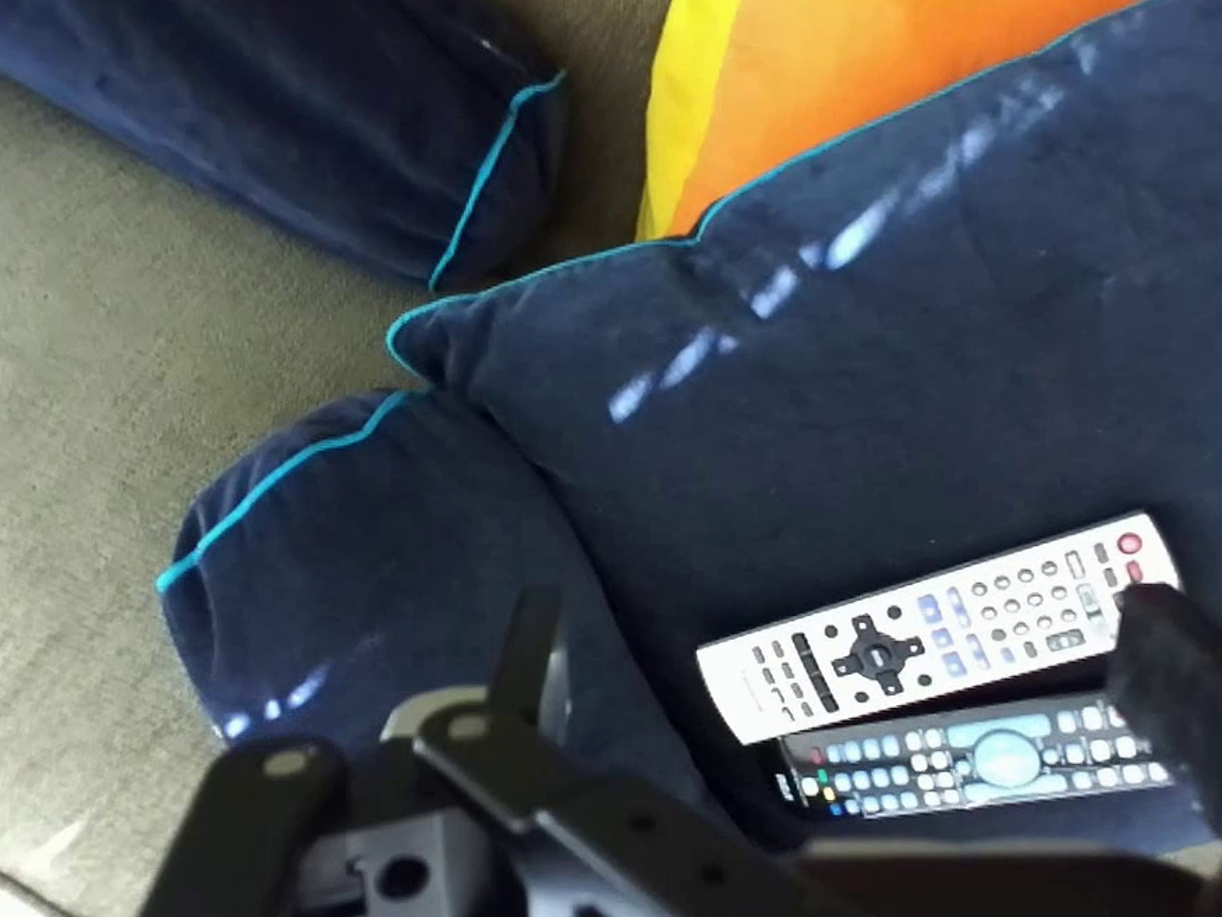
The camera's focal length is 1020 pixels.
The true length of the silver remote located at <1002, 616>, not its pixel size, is 18.7 cm.
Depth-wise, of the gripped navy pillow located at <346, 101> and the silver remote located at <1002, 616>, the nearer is the silver remote.
